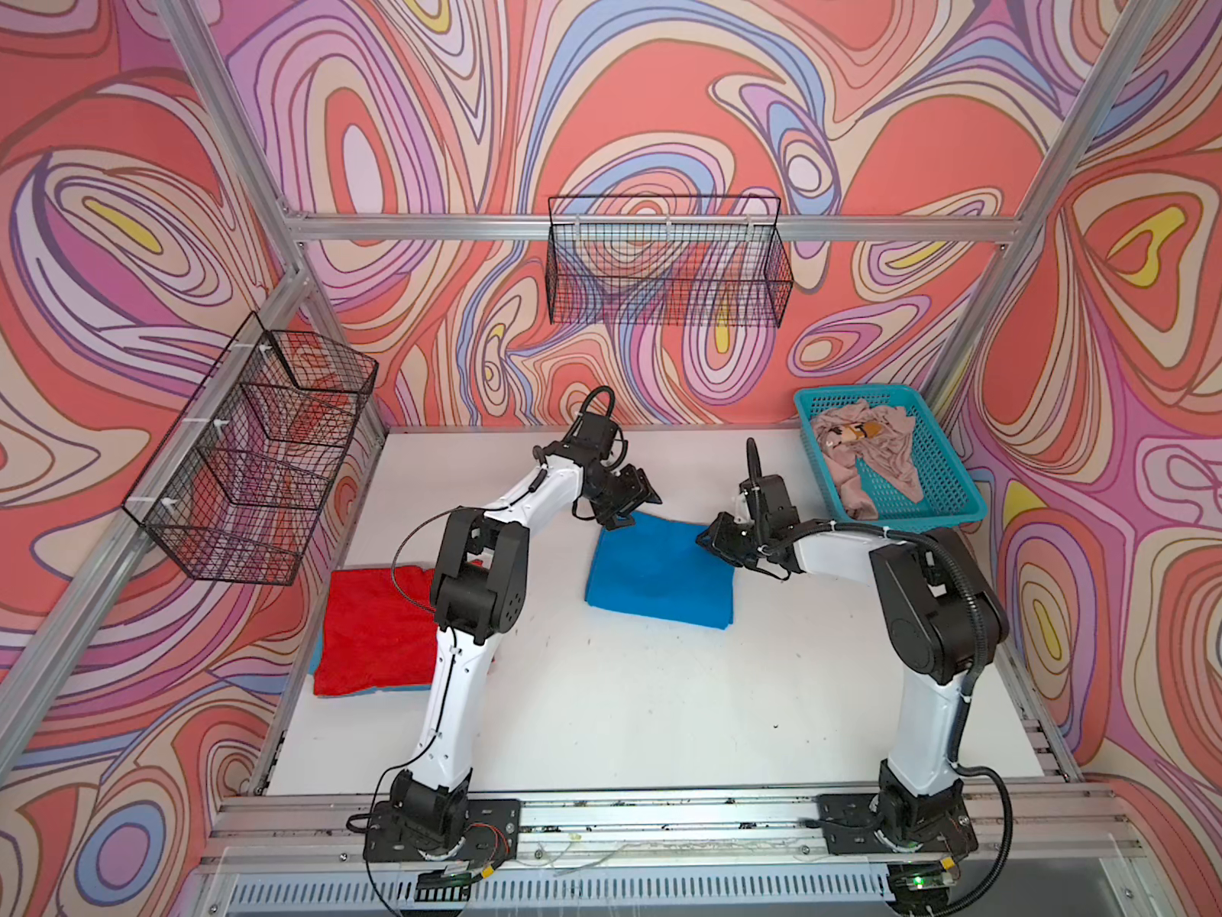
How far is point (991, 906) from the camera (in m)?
0.69
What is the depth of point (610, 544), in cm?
100.7
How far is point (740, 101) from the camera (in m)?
0.83
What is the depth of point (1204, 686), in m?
0.65
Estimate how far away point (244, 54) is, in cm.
75.0
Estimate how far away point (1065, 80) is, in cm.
79.8
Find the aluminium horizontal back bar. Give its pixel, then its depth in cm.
(300, 228), 90.7 cm
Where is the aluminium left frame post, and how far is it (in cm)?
(115, 559), 58.5 cm
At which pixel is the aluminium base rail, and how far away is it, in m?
(577, 855), 0.738 m
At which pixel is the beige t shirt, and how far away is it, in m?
(882, 437), 1.177 m
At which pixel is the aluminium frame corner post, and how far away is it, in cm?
(1136, 21), 72.0 cm
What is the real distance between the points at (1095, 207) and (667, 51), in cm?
65.3
